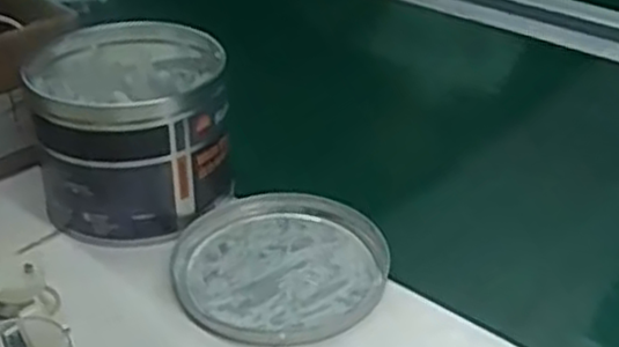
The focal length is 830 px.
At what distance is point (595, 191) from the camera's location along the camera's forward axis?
0.581 meters

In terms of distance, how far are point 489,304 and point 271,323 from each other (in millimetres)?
131

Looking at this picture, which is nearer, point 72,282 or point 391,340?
point 391,340

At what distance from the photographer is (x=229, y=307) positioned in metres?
0.484

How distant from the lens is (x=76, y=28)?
1.909ft

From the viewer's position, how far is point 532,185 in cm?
59.3

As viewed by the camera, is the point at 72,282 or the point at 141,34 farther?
the point at 141,34

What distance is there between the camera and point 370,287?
0.494 meters

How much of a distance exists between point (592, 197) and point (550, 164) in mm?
42

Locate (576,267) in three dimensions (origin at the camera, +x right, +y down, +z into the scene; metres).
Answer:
(0.169, 0.060, 0.528)

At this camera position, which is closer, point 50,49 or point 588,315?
point 588,315

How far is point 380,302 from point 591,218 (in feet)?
0.571

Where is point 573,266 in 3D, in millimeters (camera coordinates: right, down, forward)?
(167, 59, 530)

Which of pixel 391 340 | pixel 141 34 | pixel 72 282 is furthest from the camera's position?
pixel 141 34

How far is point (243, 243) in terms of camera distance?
1.754 feet

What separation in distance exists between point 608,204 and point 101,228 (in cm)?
33.9

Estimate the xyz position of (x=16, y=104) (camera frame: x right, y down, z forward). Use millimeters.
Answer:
(-200, -47, 564)

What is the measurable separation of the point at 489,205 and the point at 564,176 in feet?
0.200

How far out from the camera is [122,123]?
1.588 ft

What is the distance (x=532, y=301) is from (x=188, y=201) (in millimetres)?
222

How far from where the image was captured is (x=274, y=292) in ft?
1.622

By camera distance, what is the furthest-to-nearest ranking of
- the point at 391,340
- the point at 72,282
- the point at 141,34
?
the point at 141,34 > the point at 72,282 > the point at 391,340

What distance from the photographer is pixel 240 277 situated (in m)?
0.508
